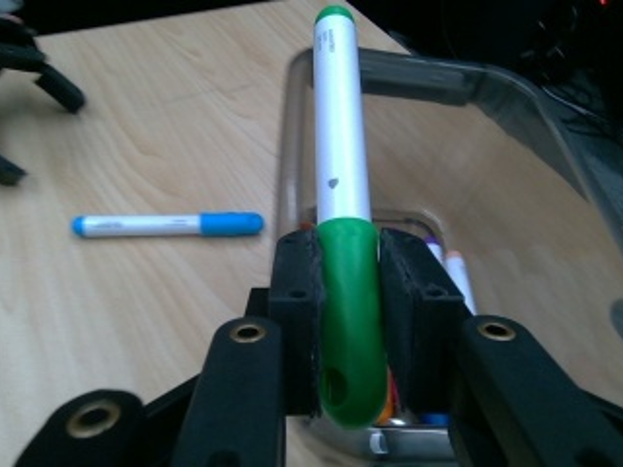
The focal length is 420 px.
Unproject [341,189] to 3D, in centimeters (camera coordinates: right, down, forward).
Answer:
(0.8, -1.2, 11.4)

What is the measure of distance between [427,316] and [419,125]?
258 mm

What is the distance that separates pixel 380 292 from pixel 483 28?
5.241 ft

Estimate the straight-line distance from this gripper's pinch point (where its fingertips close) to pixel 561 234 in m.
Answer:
0.179

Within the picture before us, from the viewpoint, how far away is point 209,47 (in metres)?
0.476

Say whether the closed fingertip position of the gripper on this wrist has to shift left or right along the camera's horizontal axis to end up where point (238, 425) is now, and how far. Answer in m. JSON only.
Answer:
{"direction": "left", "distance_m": 0.018}

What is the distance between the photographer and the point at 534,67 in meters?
1.618

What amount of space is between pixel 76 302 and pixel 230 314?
3.95 inches

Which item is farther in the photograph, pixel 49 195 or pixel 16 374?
pixel 49 195

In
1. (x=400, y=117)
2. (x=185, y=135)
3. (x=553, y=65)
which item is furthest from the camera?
(x=553, y=65)

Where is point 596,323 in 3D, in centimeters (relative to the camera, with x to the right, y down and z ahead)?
(13.9, 4.4, 20.5)

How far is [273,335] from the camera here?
68 millimetres

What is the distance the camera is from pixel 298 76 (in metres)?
0.243

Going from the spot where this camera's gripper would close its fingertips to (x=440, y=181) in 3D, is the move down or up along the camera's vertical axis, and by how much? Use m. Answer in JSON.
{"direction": "up", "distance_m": 0.048}

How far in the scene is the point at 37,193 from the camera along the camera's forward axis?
1.066 feet

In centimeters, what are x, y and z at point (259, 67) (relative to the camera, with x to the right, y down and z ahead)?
(-5.7, -18.3, 46.6)

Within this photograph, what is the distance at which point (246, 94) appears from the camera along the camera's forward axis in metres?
0.434

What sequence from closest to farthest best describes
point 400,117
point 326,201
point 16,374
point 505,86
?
1. point 326,201
2. point 16,374
3. point 505,86
4. point 400,117

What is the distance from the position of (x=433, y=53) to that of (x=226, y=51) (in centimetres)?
128.9

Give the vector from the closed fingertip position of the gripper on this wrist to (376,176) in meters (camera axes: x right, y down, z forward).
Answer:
(0.044, -0.053, 0.231)

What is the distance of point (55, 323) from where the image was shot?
0.874 ft

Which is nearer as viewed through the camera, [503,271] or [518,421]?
[518,421]

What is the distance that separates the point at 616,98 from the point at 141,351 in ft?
6.170

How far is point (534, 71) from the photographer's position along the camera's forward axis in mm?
1631

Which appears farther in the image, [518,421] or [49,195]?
[49,195]

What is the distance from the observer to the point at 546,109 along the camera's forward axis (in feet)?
0.834
